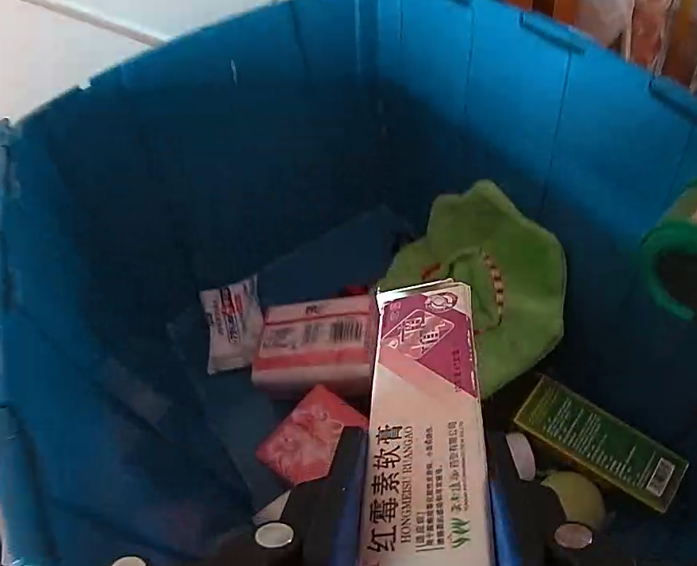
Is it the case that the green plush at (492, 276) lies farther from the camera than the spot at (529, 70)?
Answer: Yes
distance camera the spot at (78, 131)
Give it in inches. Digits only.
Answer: 14.2
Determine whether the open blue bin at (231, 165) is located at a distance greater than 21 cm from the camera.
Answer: Yes
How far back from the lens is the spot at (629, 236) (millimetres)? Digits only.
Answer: 306
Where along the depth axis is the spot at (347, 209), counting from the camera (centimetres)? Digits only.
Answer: 59.2
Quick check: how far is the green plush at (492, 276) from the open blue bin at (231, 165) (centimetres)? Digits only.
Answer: 27.5
